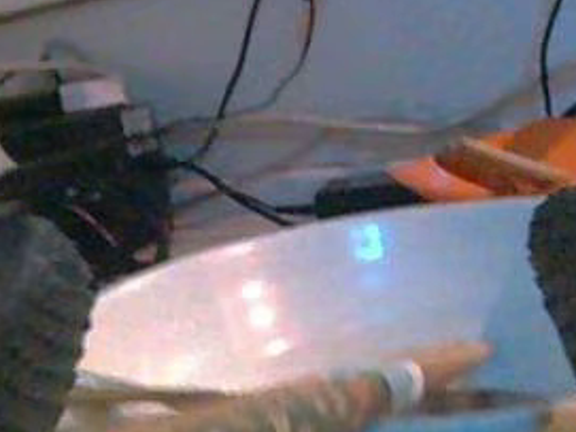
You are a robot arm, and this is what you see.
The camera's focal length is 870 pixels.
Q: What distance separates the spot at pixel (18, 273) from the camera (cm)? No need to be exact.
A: 9cm.
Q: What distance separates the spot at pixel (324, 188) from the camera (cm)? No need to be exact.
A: 57cm.
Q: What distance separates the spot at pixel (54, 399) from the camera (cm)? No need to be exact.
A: 9cm.
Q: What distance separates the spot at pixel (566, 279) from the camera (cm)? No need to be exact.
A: 10cm.
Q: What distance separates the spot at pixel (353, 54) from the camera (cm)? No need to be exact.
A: 58cm.
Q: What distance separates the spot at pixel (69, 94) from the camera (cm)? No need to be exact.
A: 60cm.
